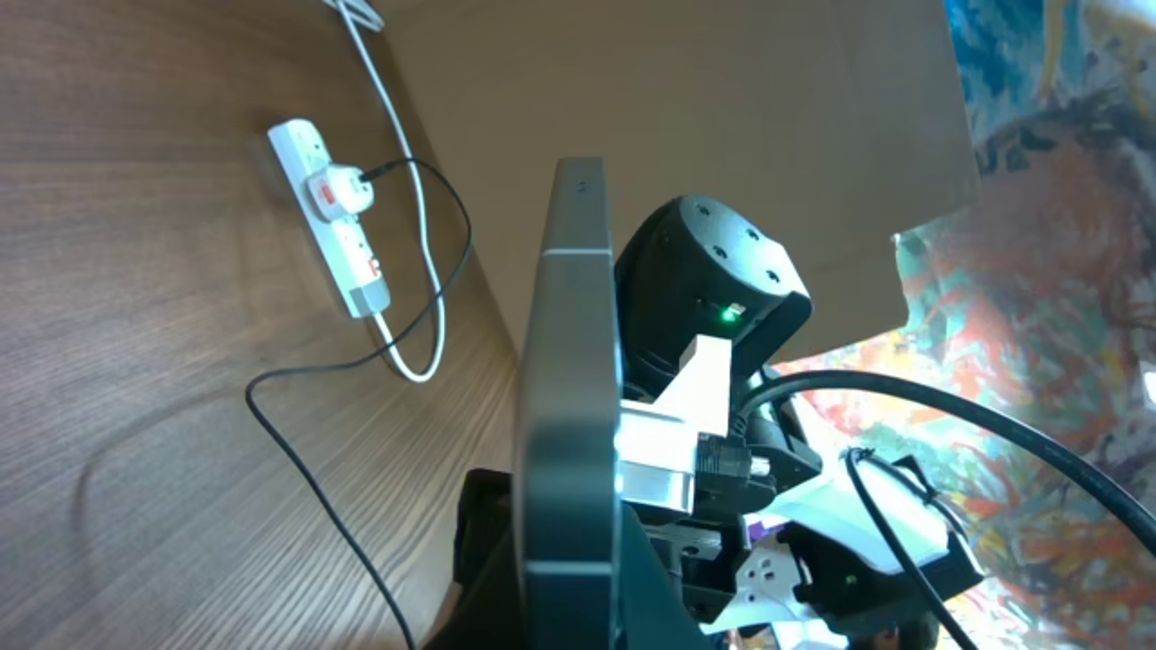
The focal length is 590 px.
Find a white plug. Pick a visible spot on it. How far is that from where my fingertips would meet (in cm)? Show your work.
Where the fingertips would meet: pixel (573, 533), depth: about 9.5 cm
White plug: pixel (344, 192), depth: about 55.8 cm
Forward = object depth - fingertip depth = 55.8 - 9.5 = 46.3 cm
Right of the fingertips: about -22.4 cm
Down from the fingertips: about -16.2 cm
Distance = sqrt(forward^2 + right^2 + down^2) = sqrt(46.3^2 + (-22.4)^2 + (-16.2)^2) = 53.9 cm
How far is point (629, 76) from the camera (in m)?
0.890
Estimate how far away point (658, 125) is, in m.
0.902
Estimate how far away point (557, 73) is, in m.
0.899
